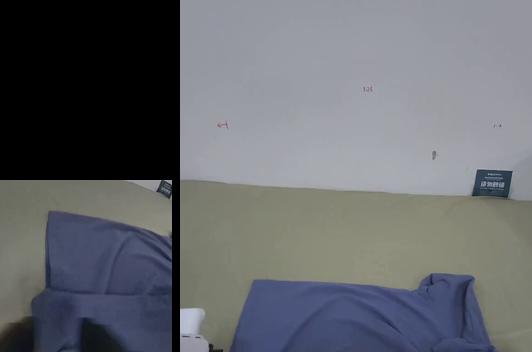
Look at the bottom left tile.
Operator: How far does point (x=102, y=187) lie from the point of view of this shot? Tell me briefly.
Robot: It's roughly 23.1 inches from the lens.
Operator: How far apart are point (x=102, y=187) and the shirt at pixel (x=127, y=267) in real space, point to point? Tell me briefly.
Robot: That's roughly 19.6 inches.
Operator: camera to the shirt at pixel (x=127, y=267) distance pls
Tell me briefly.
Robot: That's 10.0 inches.
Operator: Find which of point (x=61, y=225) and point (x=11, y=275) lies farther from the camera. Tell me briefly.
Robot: Point (x=61, y=225) is further away.
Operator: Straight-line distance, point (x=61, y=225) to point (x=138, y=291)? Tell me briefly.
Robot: Around 8.9 inches.
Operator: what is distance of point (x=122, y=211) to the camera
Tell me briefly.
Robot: The depth is 18.6 inches.
